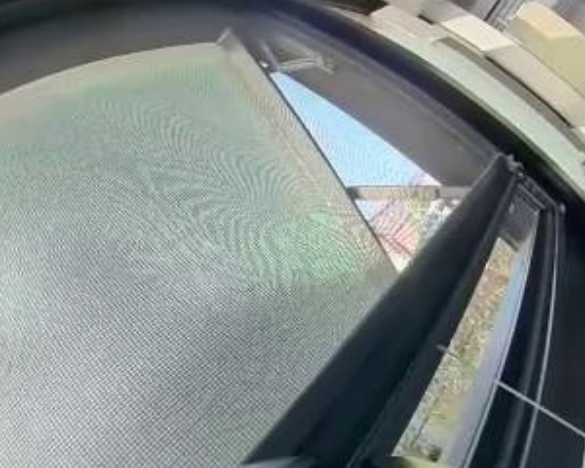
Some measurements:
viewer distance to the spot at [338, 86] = 0.558m
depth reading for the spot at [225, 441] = 0.352m
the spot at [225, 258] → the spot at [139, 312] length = 0.156m
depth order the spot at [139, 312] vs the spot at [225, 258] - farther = The spot at [225, 258]
